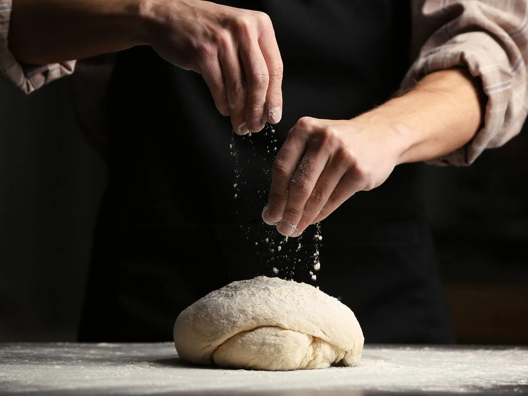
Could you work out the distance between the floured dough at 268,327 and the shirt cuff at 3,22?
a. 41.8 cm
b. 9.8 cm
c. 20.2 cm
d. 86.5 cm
a
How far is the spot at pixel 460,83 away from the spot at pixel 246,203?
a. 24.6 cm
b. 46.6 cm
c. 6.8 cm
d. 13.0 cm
a
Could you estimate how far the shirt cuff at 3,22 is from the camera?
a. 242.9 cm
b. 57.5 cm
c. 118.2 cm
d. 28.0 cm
c
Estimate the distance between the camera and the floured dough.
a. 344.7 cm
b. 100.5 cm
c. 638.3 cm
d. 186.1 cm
b
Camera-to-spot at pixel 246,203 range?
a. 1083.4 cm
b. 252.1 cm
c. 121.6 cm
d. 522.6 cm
c
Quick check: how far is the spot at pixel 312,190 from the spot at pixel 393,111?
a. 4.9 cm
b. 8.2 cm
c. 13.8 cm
c
